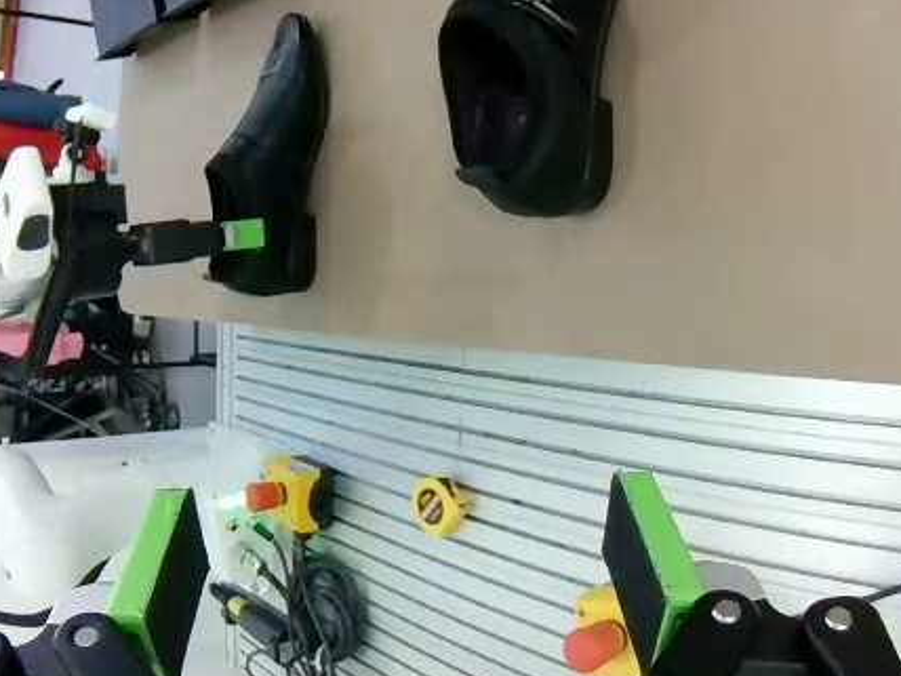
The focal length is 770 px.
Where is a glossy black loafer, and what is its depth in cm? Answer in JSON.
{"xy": [257, 177], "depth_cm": 67.2}
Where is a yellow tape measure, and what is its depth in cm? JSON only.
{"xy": [441, 504], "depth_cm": 77.1}
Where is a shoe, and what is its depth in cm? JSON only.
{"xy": [525, 30], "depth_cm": 42.8}
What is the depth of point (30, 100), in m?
1.795
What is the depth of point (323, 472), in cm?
92.3
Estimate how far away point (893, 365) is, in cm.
34.0
